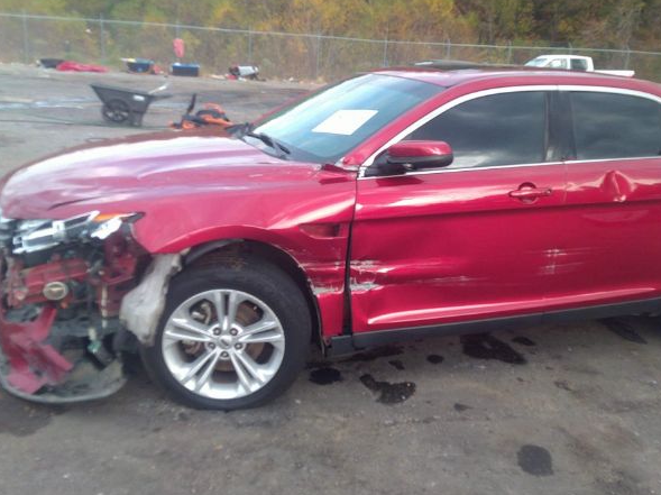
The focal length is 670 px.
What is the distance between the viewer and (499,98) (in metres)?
3.75

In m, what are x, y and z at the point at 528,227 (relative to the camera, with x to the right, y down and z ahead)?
(1.10, -0.11, 3.66)

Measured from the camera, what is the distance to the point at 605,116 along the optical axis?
155 inches

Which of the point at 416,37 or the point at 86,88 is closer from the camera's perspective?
the point at 86,88

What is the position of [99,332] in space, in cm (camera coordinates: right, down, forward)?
(-111, 41, 326)

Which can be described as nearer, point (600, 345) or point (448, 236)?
point (448, 236)

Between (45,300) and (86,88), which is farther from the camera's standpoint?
(86,88)

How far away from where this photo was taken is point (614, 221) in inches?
151

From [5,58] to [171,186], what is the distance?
98.7ft

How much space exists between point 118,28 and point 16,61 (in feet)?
14.9

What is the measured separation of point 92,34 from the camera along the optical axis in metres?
30.2

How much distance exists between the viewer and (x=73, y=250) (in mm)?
3187

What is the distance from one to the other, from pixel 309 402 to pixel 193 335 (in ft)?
2.34

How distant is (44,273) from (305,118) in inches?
72.7

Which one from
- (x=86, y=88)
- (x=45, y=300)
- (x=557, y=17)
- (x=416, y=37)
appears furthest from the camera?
(x=557, y=17)

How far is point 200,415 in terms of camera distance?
3356 millimetres

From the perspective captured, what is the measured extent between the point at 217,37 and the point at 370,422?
29.9 m

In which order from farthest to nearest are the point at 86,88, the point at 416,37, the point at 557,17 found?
the point at 557,17 → the point at 416,37 → the point at 86,88

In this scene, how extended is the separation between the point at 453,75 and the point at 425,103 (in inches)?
18.3

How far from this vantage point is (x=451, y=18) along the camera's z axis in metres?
35.8

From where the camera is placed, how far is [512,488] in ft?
9.50

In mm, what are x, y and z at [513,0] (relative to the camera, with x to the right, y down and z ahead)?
(11948, -16116, 42606)

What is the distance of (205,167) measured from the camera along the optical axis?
11.5ft
